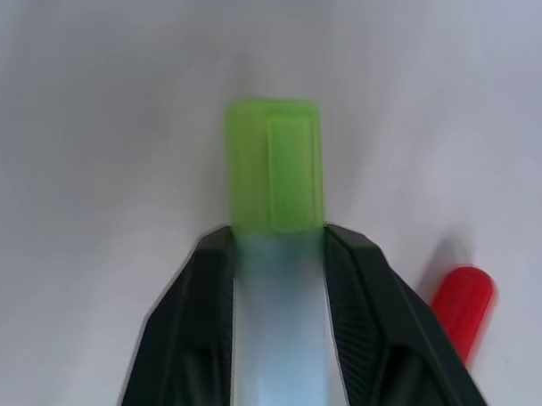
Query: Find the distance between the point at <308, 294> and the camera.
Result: 9.0 cm.
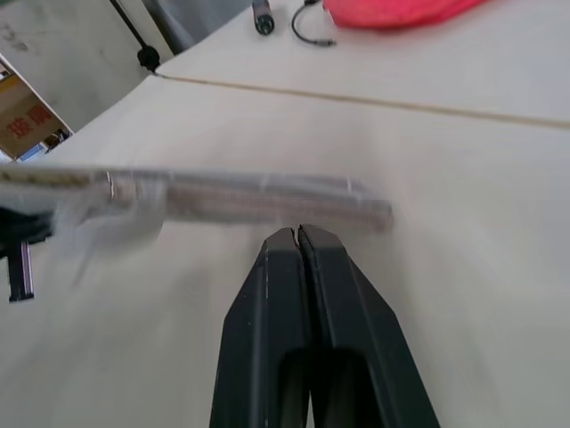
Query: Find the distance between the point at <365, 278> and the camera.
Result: 6.9 cm.
